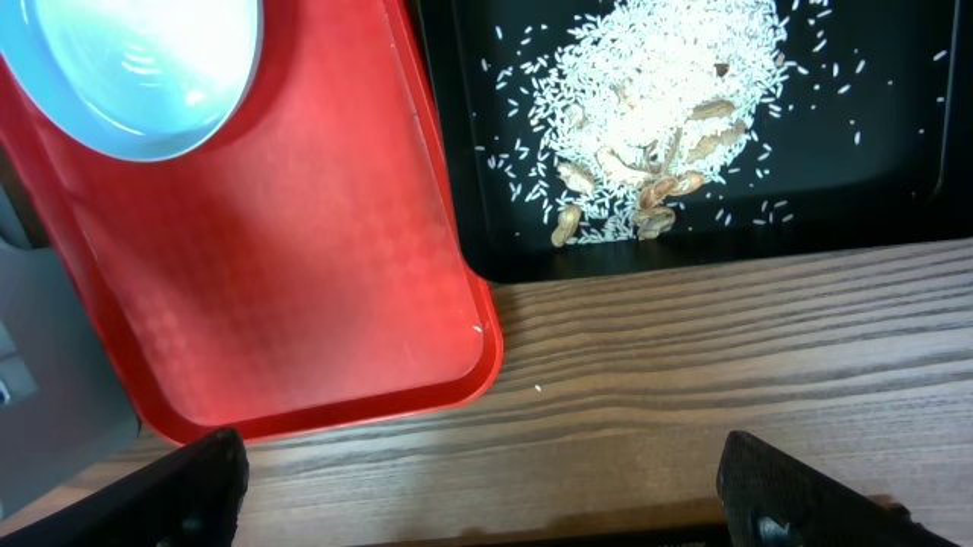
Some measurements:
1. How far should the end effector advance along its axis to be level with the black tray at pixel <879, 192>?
approximately 18.9 cm
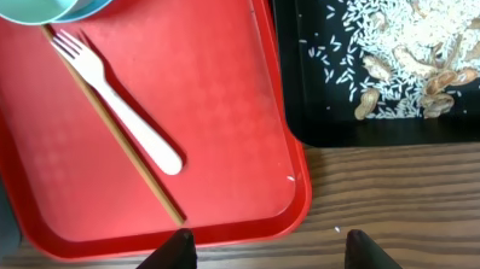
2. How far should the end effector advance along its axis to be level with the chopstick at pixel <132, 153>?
approximately 23.1 cm
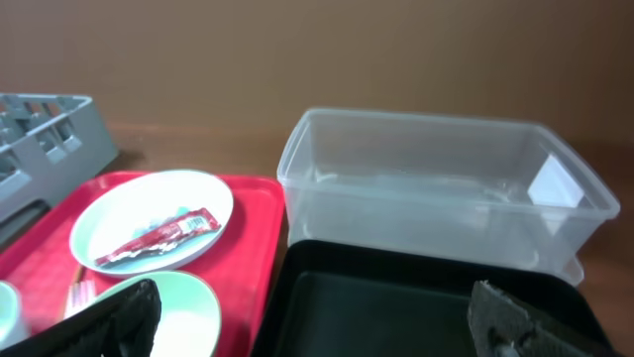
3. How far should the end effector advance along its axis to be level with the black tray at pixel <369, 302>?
approximately 16.3 cm
